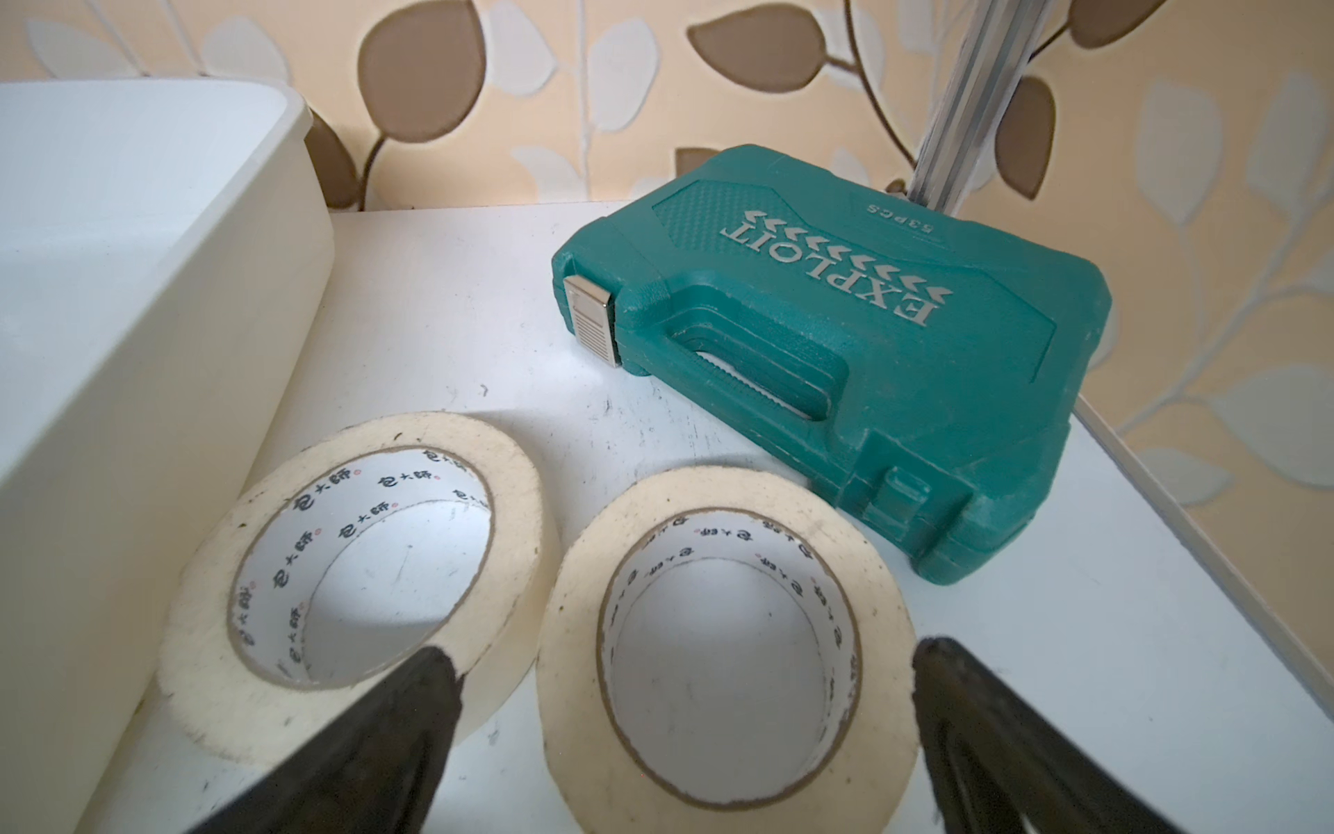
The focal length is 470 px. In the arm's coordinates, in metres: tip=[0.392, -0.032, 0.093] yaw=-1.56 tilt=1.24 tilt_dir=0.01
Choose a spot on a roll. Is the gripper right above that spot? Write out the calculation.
Roll: at (725, 652)
Going straight down, the gripper lands at: (672, 759)
Error right in the picture ≈ 0.019 m
Error up in the picture ≈ 0.031 m
Picture right, in the arm's axes = (cos(yaw), sin(yaw)) = (cos(-1.56), sin(-1.56)) = (0.011, -1.000)
Picture up, in the arm's axes = (-sin(yaw), cos(yaw)) = (1.000, 0.011)
Move = error right × picture right + error up × picture up = 0.019 × (0.011, -1.000) + 0.031 × (1.000, 0.011) = (0.031, -0.019) m
Target = tip + move = (0.392, -0.032) + (0.031, -0.019) = (0.423, -0.051) m
Distance to move = √(0.031² + (-0.019)²) = 0.036 m
Lined up (within 0.02 m)? 0.036 ≥ 0.02, so no
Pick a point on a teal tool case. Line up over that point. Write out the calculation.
Teal tool case: at (910, 331)
Going straight down, the gripper lands at: (672, 759)
Error right in the picture ≈ 0.105 m
Error up in the picture ≈ 0.141 m
Picture right, in the arm's axes = (cos(yaw), sin(yaw)) = (cos(-1.56), sin(-1.56)) = (0.011, -1.000)
Picture up, in the arm's axes = (-sin(yaw), cos(yaw)) = (1.000, 0.011)
Move = error right × picture right + error up × picture up = 0.105 × (0.011, -1.000) + 0.141 × (1.000, 0.011) = (0.142, -0.103) m
Target = tip + move = (0.392, -0.032) + (0.142, -0.103) = (0.534, -0.135) m
Distance to move = √(0.142² + (-0.103)²) = 0.175 m
Lined up already (within 0.02 m)? 0.175 ≥ 0.02, so no
